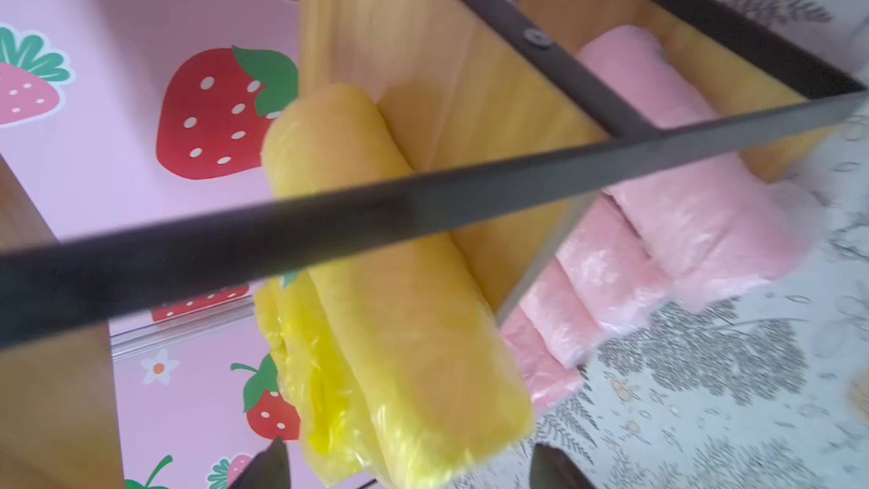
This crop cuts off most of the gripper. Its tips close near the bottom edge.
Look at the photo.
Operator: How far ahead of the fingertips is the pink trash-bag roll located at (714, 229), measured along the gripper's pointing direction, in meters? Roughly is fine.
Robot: 0.10 m
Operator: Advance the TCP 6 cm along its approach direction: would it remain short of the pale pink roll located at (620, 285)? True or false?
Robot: true
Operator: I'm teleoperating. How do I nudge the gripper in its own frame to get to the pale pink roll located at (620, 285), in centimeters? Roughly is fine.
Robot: right by 12 cm, then down by 3 cm, then forward by 13 cm
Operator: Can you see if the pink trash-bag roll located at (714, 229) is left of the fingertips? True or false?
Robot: false
